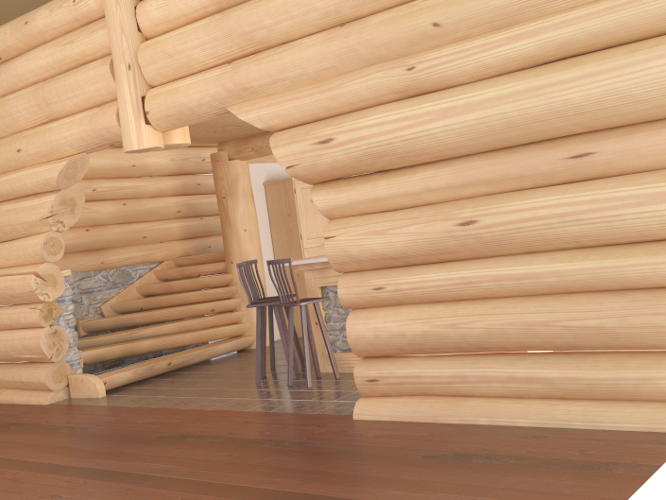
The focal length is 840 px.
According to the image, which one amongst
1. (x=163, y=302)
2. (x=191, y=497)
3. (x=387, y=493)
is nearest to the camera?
(x=387, y=493)

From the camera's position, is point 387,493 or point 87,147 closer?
point 387,493

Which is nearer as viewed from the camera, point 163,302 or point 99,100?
point 99,100

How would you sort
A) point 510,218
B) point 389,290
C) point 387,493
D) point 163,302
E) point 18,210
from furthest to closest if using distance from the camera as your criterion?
point 163,302 → point 18,210 → point 389,290 → point 510,218 → point 387,493

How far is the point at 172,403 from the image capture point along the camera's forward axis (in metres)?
8.66

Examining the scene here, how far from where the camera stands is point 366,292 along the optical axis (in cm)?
674

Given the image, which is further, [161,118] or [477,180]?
[161,118]

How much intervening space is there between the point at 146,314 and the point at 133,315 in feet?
0.60

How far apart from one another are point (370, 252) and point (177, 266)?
22.7 feet

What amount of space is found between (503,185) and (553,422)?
1680mm

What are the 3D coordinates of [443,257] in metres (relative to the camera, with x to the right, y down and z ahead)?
(0.83, 0.06, 6.34)

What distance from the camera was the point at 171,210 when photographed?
509 inches

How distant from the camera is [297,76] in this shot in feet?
22.9

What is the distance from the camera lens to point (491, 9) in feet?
19.1

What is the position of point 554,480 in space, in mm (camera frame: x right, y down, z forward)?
(1217, 1269, 4705)

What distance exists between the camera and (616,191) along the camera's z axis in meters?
5.45

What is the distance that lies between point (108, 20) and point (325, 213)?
125 inches

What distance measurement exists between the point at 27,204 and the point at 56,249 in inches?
24.6

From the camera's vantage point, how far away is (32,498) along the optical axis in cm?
575

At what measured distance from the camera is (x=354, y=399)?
7.62 m

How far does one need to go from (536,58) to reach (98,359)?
696cm

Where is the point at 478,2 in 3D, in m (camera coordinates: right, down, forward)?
(1.02, -1.74, 5.87)

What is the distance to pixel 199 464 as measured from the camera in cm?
606
